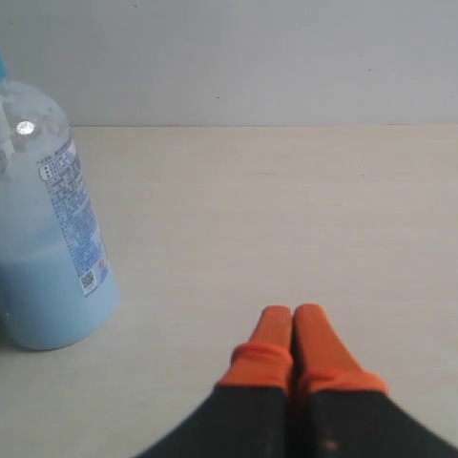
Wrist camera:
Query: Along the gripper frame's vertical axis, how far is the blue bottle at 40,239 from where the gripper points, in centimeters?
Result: down: 5.3 centimeters
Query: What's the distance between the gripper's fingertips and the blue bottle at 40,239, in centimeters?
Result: 25.3 centimeters
